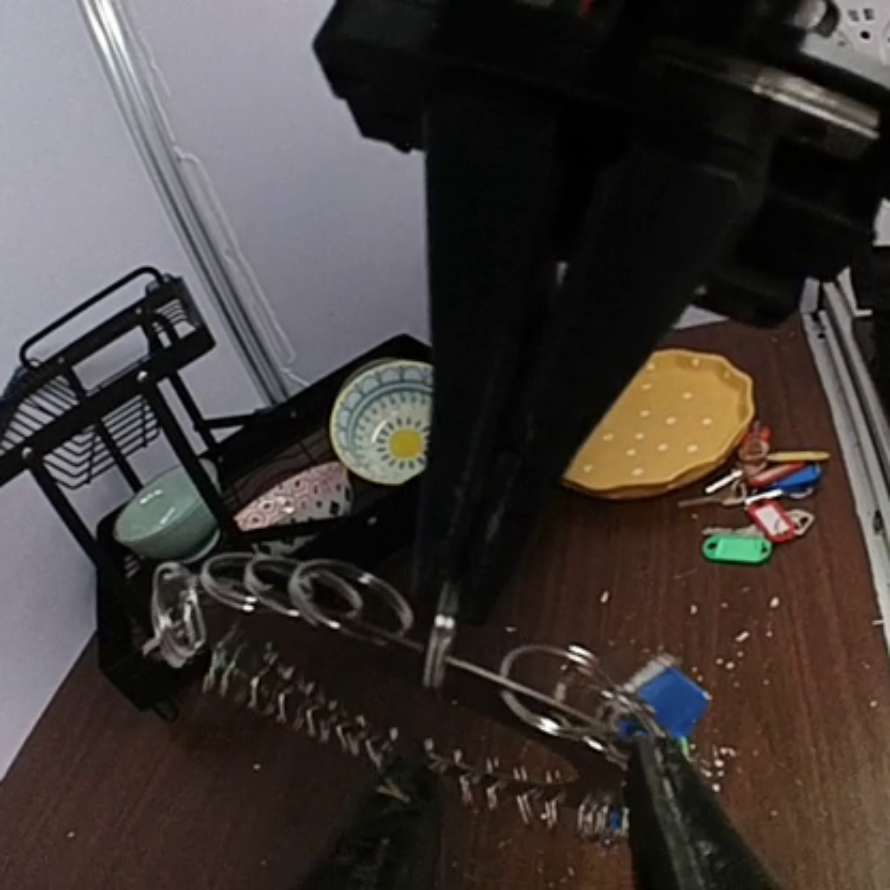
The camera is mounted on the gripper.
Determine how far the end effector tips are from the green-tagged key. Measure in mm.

408

